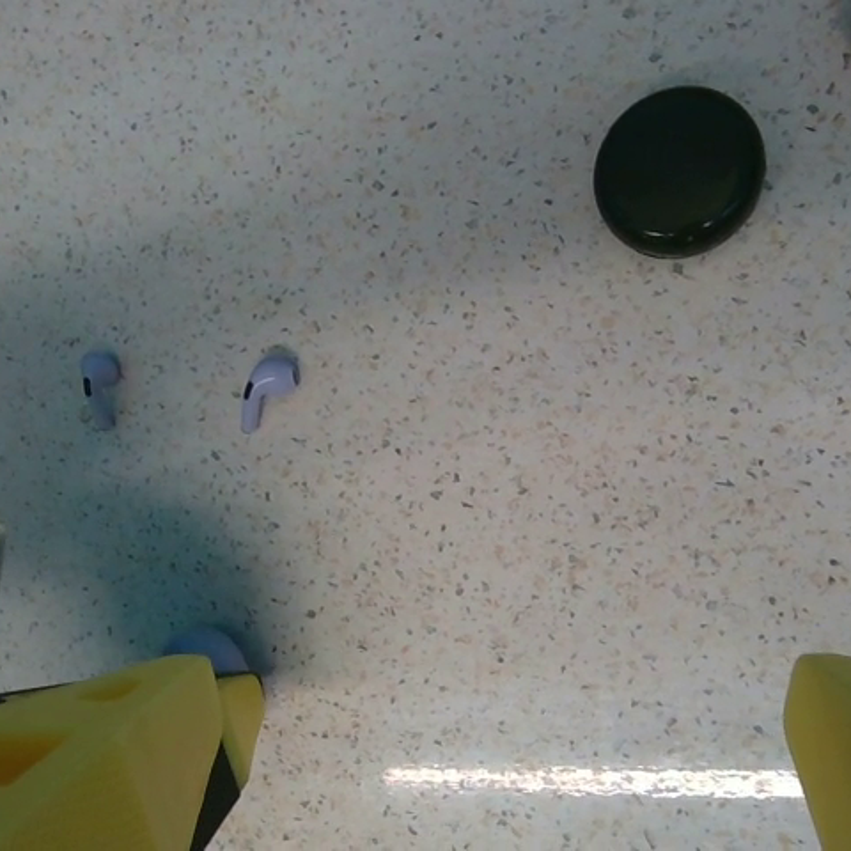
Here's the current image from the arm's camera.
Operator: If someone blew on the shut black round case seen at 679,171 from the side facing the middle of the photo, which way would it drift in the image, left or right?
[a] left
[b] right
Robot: [b]
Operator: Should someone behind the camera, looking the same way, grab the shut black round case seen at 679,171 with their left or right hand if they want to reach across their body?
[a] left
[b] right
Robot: [a]
